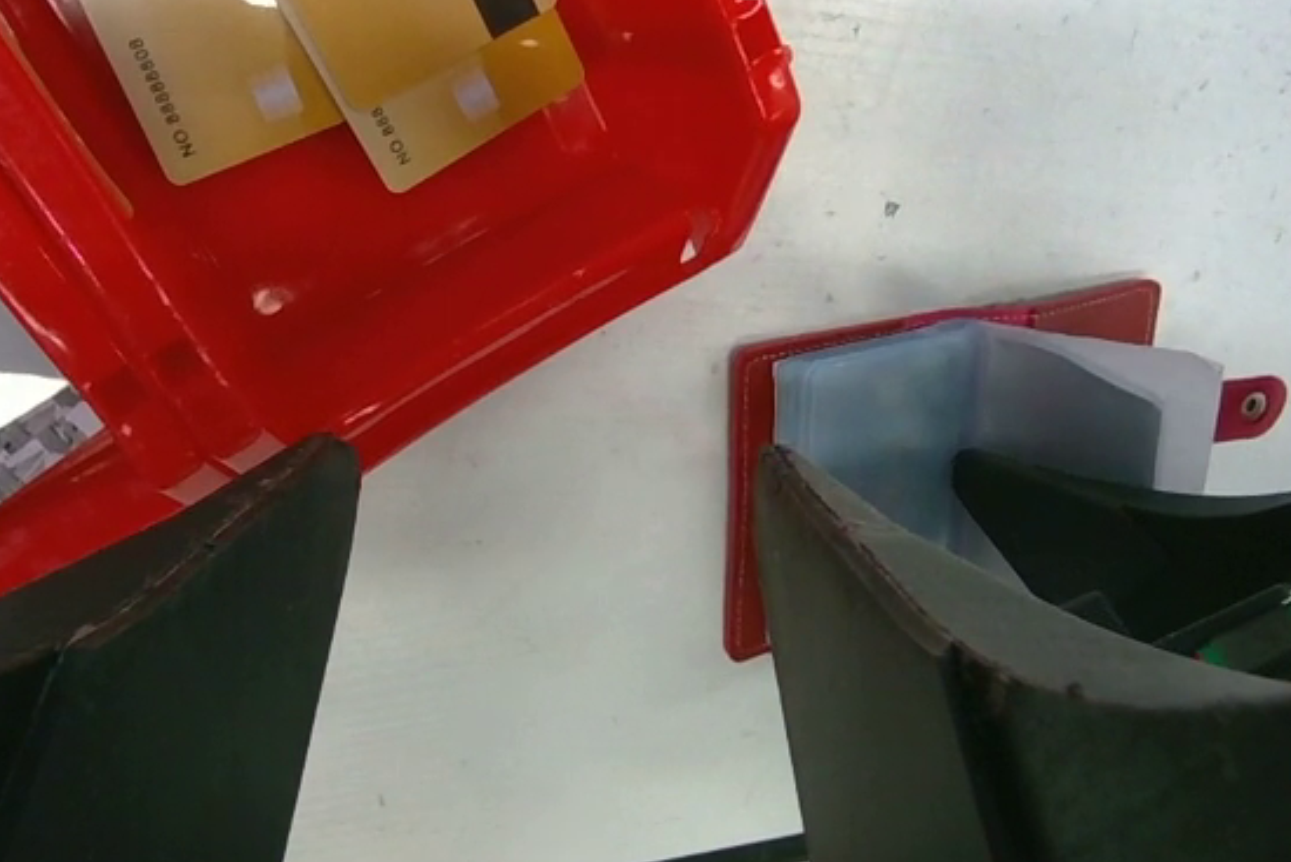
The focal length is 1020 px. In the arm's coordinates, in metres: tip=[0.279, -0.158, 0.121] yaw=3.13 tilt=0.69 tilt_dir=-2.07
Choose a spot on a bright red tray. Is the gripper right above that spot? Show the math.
Bright red tray: at (275, 304)
Spot straight below the gripper: (433, 331)
Gap right in the image: about -0.030 m
Gap up in the image: about 0.001 m
Image right, in the arm's axes = (cos(yaw), sin(yaw)) = (cos(3.13), sin(3.13)) = (-1.000, 0.012)
Image up, in the arm's axes = (-sin(yaw), cos(yaw)) = (-0.012, -1.000)
Move = gap right * image right + gap up * image up = -0.030 * (-1.000, 0.012) + 0.001 * (-0.012, -1.000) = (0.030, -0.001) m
Goal = tip + move = (0.279, -0.158) + (0.030, -0.001) = (0.309, -0.159) m
Length of the move = sqrt(0.030^2 + (-0.001)^2) = 0.030 m
Lined up (within 0.02 m)? 0.030 >= 0.02, so no
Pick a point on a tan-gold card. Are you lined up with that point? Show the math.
Tan-gold card: at (219, 76)
Spot straight below the gripper: (433, 331)
Gap right in the image: about -0.038 m
Gap up in the image: about 0.053 m
Image right, in the arm's axes = (cos(yaw), sin(yaw)) = (cos(3.13), sin(3.13)) = (-1.000, 0.012)
Image up, in the arm's axes = (-sin(yaw), cos(yaw)) = (-0.012, -1.000)
Move = gap right * image right + gap up * image up = -0.038 * (-1.000, 0.012) + 0.053 * (-0.012, -1.000) = (0.037, -0.053) m
Goal = tip + move = (0.279, -0.158) + (0.037, -0.053) = (0.316, -0.211) m
Length of the move = sqrt(0.037^2 + (-0.053)^2) = 0.065 m
Lined up (within 0.02 m)? 0.065 >= 0.02, so no
